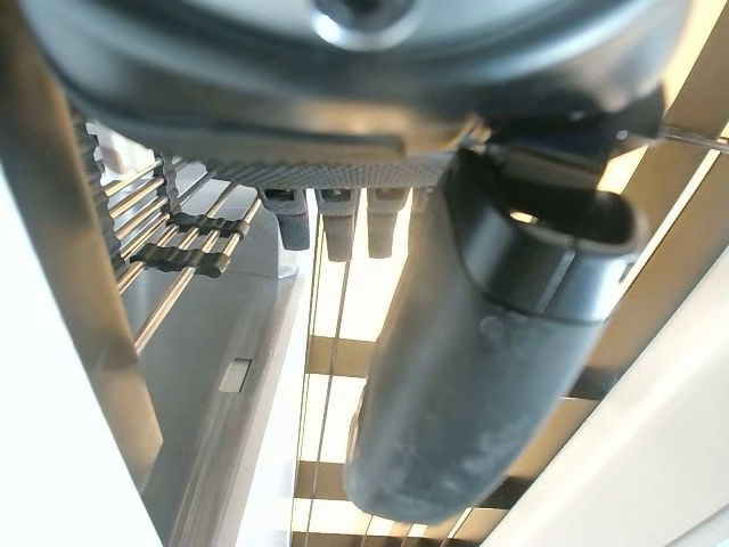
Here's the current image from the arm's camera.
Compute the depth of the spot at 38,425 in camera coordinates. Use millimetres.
71 millimetres

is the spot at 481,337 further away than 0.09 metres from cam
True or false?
false

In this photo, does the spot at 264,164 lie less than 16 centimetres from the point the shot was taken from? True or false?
true

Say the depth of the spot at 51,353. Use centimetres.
7.2 centimetres

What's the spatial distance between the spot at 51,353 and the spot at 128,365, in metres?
0.033 metres

